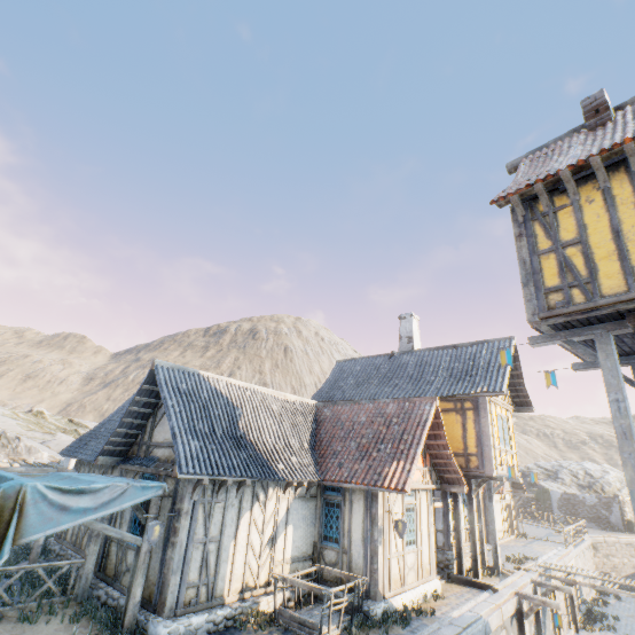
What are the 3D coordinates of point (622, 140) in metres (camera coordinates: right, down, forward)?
(5.75, -3.33, 7.07)

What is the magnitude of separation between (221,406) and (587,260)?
1024 cm

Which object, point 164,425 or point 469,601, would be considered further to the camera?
point 469,601

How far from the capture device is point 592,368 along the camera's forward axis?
382 inches

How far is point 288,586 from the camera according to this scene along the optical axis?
9813mm

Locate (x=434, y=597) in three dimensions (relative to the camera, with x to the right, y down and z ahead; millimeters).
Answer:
(3877, 9319, 12239)

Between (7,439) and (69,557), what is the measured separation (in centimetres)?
1192

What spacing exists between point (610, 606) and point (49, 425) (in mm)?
41663

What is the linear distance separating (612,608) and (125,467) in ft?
102

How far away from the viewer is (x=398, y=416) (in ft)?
43.6

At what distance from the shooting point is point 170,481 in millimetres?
9605

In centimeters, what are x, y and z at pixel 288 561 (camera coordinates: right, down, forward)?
(-90, 739, 1106)

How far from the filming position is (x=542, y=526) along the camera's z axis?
33.7 metres

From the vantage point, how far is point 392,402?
556 inches

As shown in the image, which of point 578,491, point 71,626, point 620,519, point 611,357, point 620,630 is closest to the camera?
point 611,357

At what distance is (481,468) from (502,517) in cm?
1440

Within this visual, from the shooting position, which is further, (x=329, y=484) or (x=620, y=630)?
(x=620, y=630)

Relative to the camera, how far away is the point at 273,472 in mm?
10736

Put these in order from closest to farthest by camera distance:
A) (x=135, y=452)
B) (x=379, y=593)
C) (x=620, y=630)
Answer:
(x=379, y=593), (x=135, y=452), (x=620, y=630)

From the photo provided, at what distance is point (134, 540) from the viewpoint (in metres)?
8.47

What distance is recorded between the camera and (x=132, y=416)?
37.7 ft

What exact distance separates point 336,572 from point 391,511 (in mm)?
2323

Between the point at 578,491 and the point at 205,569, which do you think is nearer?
the point at 205,569
